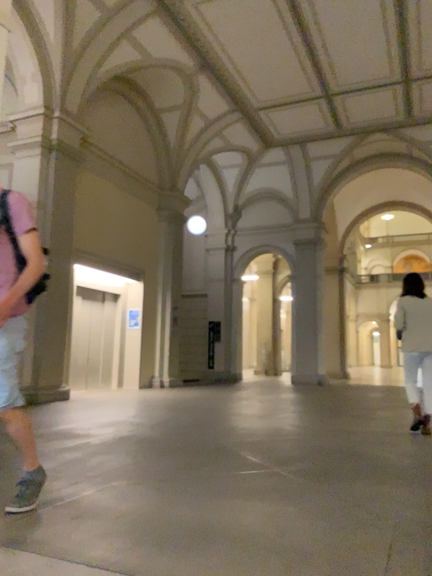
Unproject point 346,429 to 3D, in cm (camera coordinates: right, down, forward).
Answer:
(127, 141, 475)

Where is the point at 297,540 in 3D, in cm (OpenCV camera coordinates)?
(34, 109, 208)

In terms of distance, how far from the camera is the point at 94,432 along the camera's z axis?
14.5 feet

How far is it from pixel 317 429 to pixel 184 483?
7.25 ft

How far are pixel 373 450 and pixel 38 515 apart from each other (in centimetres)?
267

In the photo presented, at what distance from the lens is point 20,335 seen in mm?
2273

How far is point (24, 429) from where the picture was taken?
239cm

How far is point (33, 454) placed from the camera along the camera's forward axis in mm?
2496

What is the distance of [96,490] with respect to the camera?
8.91 feet

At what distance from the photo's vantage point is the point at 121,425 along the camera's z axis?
4793 mm

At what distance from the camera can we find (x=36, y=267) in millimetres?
2348

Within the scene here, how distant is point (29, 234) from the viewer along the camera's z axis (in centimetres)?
232

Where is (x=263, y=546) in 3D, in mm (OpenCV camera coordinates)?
(191, 1075, 1999)

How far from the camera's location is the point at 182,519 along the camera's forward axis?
2.29 meters

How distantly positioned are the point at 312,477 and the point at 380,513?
0.69m
